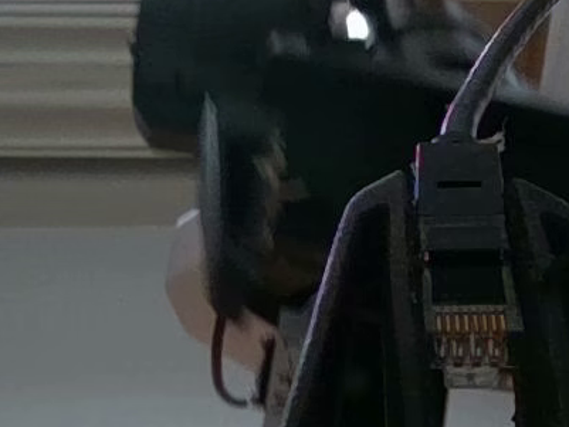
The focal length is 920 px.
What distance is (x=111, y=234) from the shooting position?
2828mm

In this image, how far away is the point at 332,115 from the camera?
0.763 feet

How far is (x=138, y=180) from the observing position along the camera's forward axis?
283.2cm

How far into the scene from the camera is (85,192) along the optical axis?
2.853 metres

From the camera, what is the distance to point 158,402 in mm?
2209

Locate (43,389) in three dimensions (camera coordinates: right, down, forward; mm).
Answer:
(-576, 424, 2262)

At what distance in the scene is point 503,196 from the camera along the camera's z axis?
0.123 metres

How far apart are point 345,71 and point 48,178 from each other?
2.702 metres

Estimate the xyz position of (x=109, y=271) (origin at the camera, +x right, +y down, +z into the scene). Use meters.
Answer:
(-0.490, 0.166, 2.656)

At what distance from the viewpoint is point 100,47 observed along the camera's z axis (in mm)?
2605

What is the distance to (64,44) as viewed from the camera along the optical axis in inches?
102.61

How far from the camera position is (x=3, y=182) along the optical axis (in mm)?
2848

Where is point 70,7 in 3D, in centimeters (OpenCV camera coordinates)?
(-56.8, -54.7, 254.0)
